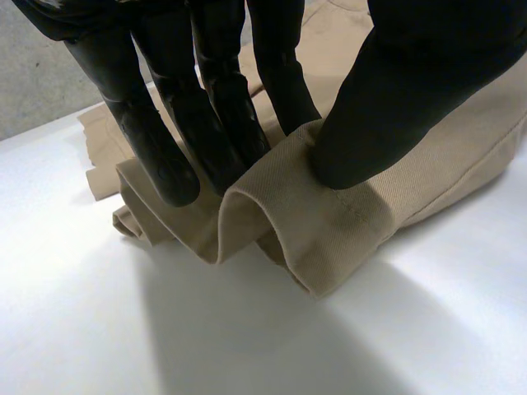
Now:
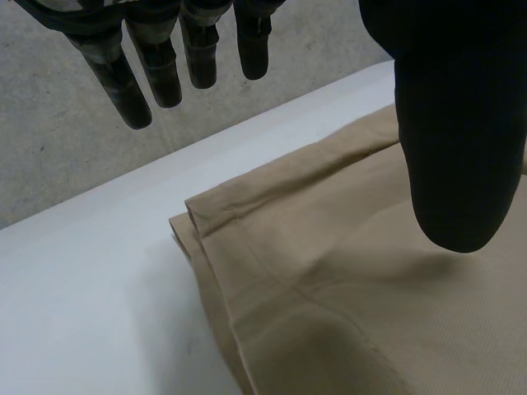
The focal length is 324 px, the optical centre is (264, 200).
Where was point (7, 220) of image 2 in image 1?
[9, 132]
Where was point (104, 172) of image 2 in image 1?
[97, 92]
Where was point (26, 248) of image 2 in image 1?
[24, 152]
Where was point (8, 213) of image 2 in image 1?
[9, 125]
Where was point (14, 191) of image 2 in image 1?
[13, 104]
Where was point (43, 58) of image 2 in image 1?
out of view
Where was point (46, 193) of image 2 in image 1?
[43, 109]
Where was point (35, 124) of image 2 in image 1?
[29, 39]
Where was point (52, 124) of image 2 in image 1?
[45, 40]
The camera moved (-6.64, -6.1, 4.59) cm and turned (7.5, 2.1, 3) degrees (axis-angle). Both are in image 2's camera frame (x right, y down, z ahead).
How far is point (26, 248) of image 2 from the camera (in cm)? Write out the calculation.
In image 1: (24, 152)
Lens distortion: small
With the camera's turn undone = (24, 152) rotated by (-7.5, -2.1, -3) degrees = (6, 207)
Shift in y = 207 − 248 = -41 px
Pixels from centre = 207 − 200 = 7 px
Depth = (focal length × move down − pixels from centre × move ahead) ÷ shift = (324 × (-6.1) − 7 × 4.59) ÷ (-41) = (-1976.4 − 32.13) ÷ (-41) = -2008.53 ÷ (-41) = 49.0 cm
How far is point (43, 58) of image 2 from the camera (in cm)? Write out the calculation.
In image 1: out of view, so can't triangulate
Depth by eye ≈ 53.3 cm
